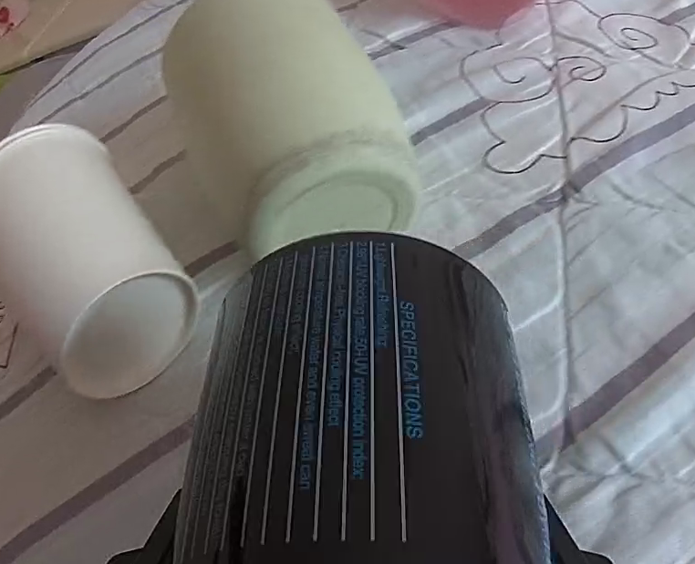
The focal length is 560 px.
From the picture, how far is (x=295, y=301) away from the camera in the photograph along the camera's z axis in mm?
99

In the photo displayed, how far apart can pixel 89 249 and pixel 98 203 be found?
0.90 inches

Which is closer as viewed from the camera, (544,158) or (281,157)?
(281,157)

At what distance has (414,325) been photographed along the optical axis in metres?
0.094

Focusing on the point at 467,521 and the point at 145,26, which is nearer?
the point at 467,521

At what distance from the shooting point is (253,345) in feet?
0.314

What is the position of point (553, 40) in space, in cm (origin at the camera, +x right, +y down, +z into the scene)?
(9.8, -12.1, 24.5)

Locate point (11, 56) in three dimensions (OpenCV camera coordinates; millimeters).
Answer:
(-836, -600, 1156)

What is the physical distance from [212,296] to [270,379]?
0.121 metres

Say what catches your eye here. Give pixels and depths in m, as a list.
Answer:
- black-and-blue cylindrical cup [359,557]: 0.065 m
- soft striped quilt [688,283]: 0.158 m

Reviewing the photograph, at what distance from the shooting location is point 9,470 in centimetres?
18.3

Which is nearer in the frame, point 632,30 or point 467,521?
point 467,521

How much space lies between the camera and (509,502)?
7.7 cm

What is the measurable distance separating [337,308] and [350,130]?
7.6cm

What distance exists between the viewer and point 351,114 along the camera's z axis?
159 millimetres

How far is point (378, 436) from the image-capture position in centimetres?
7.8

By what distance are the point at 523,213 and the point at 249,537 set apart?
153 mm

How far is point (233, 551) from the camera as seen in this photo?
0.228 ft
